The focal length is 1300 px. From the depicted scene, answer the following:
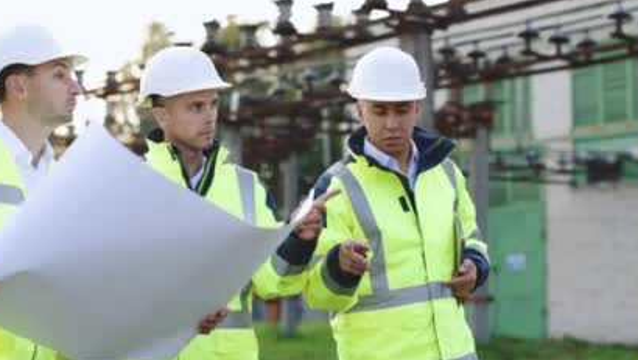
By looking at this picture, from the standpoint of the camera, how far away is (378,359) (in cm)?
419

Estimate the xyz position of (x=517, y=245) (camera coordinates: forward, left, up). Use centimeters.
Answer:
(2217, -339, -112)

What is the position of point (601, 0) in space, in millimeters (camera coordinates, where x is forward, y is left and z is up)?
(20241, -4414, 2797)

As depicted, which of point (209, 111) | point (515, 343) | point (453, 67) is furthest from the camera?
point (515, 343)

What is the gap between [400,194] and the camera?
4.31 m

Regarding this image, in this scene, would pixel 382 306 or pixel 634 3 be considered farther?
pixel 634 3

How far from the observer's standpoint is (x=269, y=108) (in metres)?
16.4

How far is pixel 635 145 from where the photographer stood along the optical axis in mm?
20361

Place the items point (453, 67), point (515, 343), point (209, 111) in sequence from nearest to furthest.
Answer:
point (209, 111) < point (453, 67) < point (515, 343)

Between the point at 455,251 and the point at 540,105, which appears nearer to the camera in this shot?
the point at 455,251

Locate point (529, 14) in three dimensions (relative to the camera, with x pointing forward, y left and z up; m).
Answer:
(21.20, -3.45, 2.70)

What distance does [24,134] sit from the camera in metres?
3.54

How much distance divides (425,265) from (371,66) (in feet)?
2.25

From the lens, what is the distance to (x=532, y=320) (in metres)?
21.9

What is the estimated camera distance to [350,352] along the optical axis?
4273 mm

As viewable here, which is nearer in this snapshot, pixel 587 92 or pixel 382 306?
pixel 382 306

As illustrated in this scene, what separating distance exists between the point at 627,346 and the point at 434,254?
1660 centimetres

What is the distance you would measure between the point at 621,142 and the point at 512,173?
7.45 ft

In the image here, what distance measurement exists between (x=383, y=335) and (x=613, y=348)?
16.2 metres

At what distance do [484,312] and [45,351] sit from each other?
14.5 m

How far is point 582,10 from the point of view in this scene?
18.4 metres

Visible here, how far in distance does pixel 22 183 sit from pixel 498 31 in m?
18.5

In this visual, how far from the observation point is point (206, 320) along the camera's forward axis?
11.8 feet
